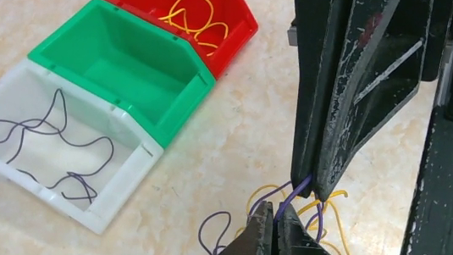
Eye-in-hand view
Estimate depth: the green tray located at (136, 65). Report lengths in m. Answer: It's roughly 0.519 meters from the lens.
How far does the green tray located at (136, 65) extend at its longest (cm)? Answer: It's about 18.5 centimeters long.
